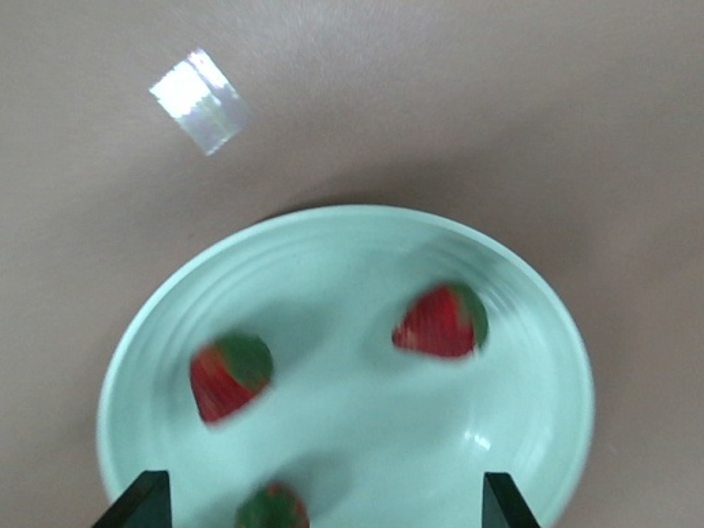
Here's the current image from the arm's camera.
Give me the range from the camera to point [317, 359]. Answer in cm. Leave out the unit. 22.4
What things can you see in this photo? Three strawberries on a pale mint plate, a shiny piece of clear tape on a brownish surface, and two black gripper tips.
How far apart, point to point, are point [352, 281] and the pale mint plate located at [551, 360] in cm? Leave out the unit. 9.0
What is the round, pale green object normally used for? Serving or holding food
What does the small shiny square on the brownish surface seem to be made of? Clear, glossy plastic, like tape
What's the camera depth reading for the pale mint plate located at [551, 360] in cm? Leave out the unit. 21.9
